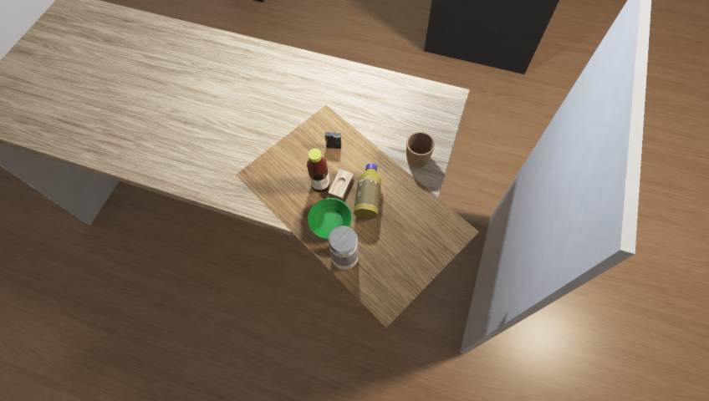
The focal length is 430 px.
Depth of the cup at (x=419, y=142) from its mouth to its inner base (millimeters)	68
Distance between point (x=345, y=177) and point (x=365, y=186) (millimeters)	81
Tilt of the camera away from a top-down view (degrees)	26
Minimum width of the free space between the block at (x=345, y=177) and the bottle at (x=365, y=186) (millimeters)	21
